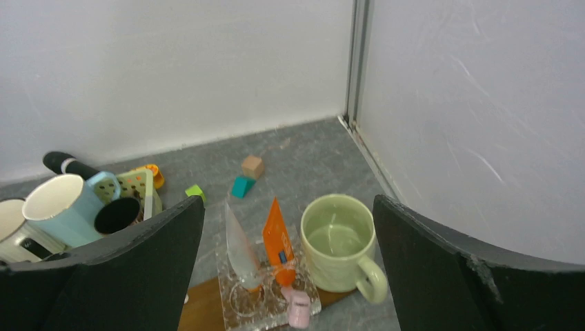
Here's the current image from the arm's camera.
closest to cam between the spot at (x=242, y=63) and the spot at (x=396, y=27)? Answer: The spot at (x=396, y=27)
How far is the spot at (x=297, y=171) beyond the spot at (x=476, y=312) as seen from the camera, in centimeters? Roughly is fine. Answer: 51 cm
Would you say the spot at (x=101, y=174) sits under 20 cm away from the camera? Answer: No
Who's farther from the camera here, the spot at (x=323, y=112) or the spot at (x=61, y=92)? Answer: The spot at (x=323, y=112)
